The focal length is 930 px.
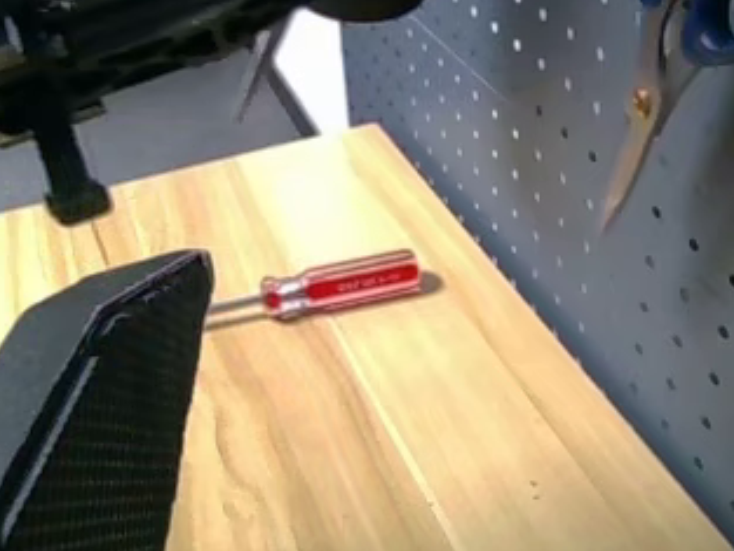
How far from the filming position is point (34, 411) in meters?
0.070

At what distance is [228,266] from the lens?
556 mm

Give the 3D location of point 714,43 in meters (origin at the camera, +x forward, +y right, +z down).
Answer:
(0.250, 0.098, -0.066)

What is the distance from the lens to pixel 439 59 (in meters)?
0.545

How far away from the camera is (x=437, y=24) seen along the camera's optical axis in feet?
1.751

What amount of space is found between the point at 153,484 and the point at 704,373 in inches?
12.34

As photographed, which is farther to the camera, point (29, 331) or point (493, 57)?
point (493, 57)

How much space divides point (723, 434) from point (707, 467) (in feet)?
0.085

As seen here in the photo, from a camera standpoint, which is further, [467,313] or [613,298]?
[467,313]

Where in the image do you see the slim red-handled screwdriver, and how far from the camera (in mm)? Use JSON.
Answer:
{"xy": [336, 284], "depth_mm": 517}

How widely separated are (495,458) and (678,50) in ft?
0.709

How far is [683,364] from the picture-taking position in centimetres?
37.2

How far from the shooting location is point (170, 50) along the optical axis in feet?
0.750

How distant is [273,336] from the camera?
0.502 metres

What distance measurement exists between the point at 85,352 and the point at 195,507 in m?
0.360

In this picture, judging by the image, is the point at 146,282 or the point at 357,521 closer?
the point at 146,282

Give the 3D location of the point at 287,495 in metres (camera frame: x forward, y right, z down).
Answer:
(0.417, -0.034, 0.096)

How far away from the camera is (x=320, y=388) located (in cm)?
46.8
